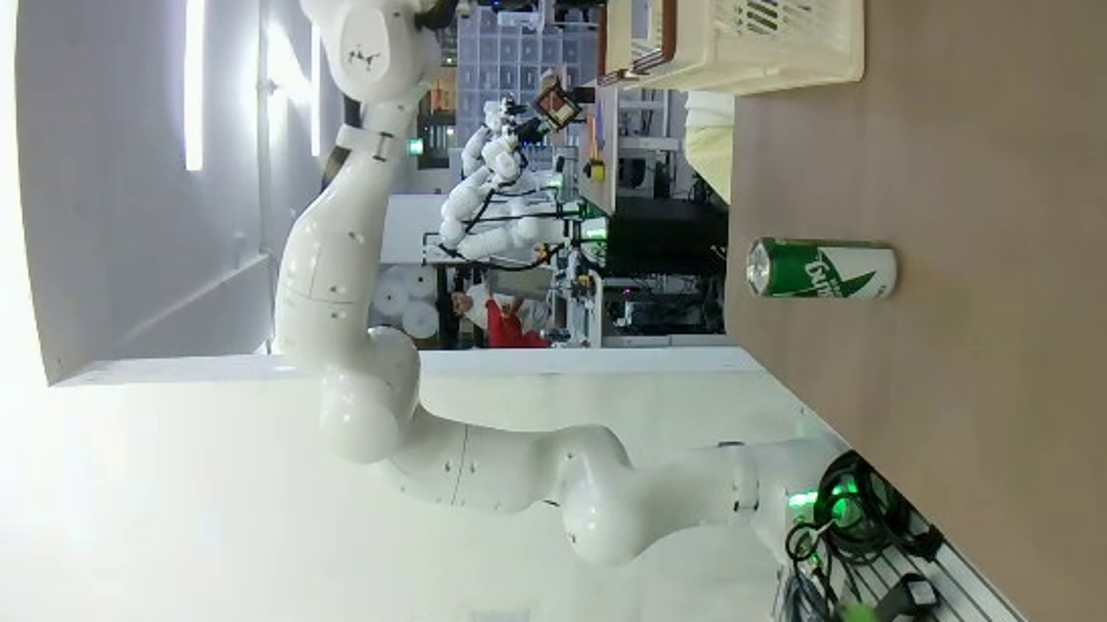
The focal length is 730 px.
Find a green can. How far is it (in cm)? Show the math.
Position in the image: (822, 272)
Endpoints: (821, 299), (824, 242)
Size in the image = √((824 - 821)² + (299 - 242)²) = 57 px
Physical size ≈ 4.8 cm
Depth = focal length × physical size / size in the image = 730 × 4.8 / 57 = 61.5 cm
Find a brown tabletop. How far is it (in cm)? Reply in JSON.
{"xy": [1023, 300], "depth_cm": 43.2}
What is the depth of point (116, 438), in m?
1.75
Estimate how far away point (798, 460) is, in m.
0.92
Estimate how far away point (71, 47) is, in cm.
165.2
